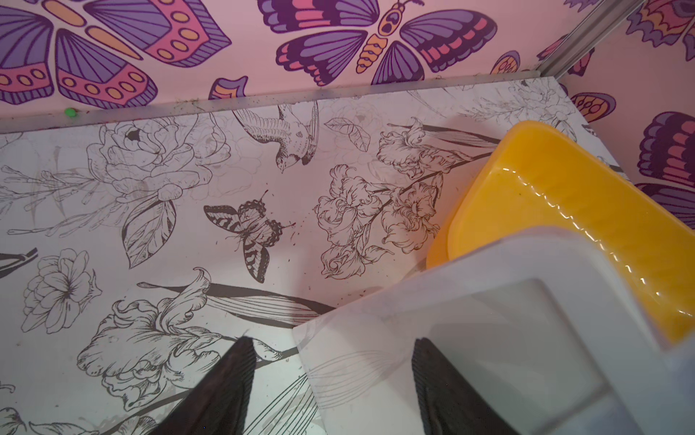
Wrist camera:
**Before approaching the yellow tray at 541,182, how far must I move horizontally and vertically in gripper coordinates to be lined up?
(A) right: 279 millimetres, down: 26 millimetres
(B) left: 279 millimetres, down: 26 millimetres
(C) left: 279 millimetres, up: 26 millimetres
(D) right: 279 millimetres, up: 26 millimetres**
A

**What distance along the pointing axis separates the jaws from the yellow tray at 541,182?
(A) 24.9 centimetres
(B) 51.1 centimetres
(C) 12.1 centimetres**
A

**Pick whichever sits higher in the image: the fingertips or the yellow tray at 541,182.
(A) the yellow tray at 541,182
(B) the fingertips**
A

